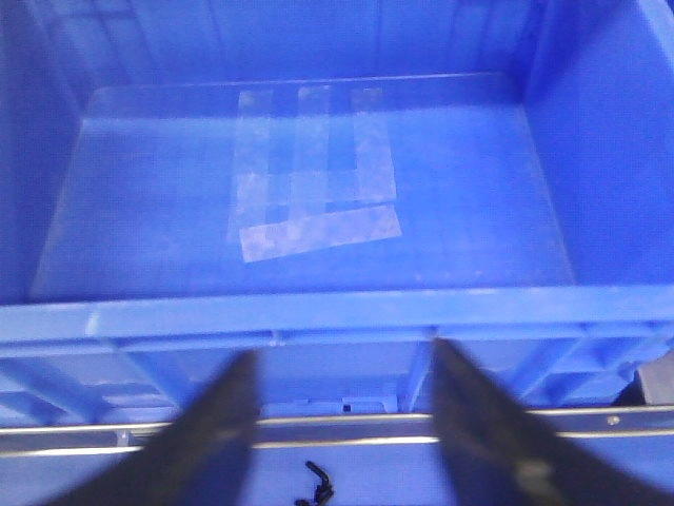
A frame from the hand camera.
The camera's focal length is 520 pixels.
- Length of the straight line joining point (341, 233) and point (490, 346) in inches? Digits only.
= 7.6
- Length of the straight line joining point (274, 475) and point (293, 123) in inches? Digits only.
= 16.6
- Length of the straight line joining point (100, 344) and point (376, 27) in inches? Digits only.
= 13.6
- How much farther than point (100, 344) is point (376, 27) from the camera in inches? Digits only.
= 8.9
- Estimate depth: point (274, 475). Give it in inches. Digits only.
= 2.7
- point (490, 346) or point (293, 123) nearer to camera
= point (490, 346)
- What's the distance to point (636, 392) from the camera position in inches? Digits only.
= 12.7
